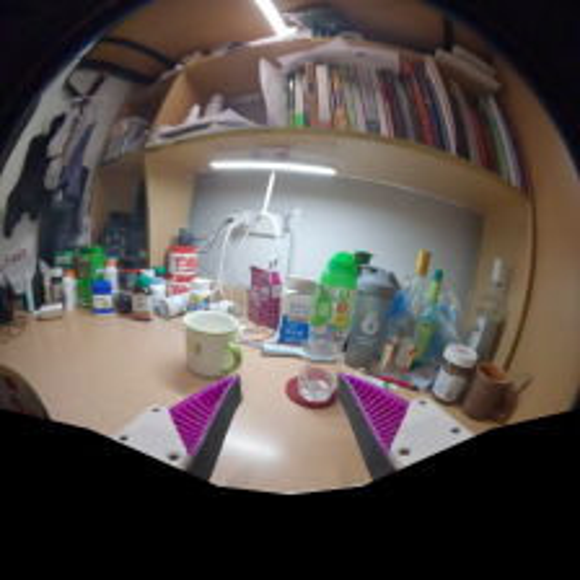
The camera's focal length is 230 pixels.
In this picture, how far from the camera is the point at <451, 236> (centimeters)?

Approximately 59.6 centimeters

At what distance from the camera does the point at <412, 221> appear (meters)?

Approximately 0.632 meters

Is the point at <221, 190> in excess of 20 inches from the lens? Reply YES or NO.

YES

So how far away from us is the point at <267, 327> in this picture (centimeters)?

Approximately 59.3 centimeters

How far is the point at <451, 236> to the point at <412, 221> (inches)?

Approximately 6.0 inches

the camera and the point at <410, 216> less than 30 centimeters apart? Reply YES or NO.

NO

